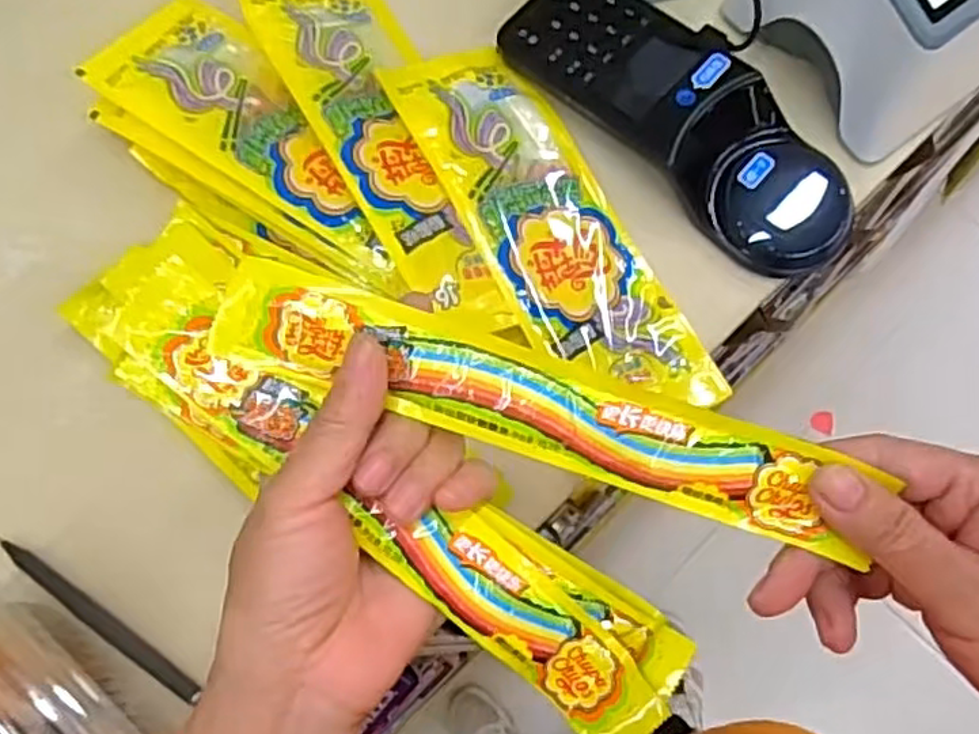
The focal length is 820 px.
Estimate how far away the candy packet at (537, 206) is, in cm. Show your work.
Edges: (466, 51), (691, 405)
Actual size ~ 22.7 cm
Size in pixels = sqrt((691 - 466)**2 + (405 - 51)**2) = 419 px
Depth = focal length * actual size / size in pixels = 820 * 22.7 / 419 = 44.4 cm
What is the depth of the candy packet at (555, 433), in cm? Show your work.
Edges: (240, 269), (897, 493)
Actual size ~ 23.9 cm
Size in pixels = sqrt((897 - 240)**2 + (493 - 269)**2) = 694 px
Depth = focal length * actual size / size in pixels = 820 * 23.9 / 694 = 28.2 cm
